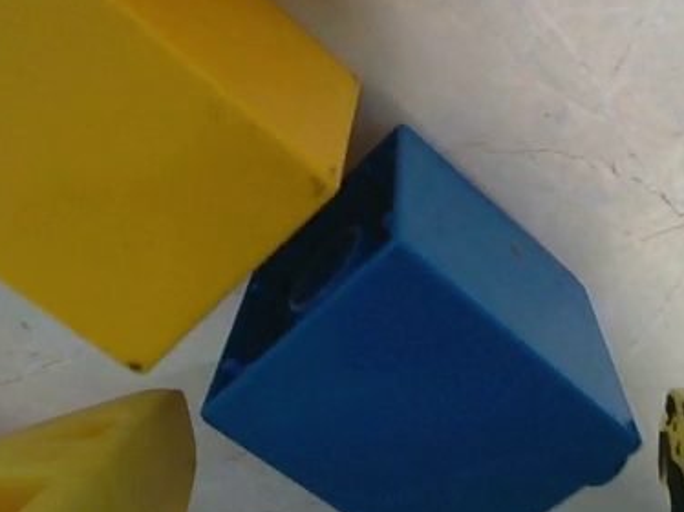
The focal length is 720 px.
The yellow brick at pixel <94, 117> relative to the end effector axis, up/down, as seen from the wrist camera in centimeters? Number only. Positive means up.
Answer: 4.7
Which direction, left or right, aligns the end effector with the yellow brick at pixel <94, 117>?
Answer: left
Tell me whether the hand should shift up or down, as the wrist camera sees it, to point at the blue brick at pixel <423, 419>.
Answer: up
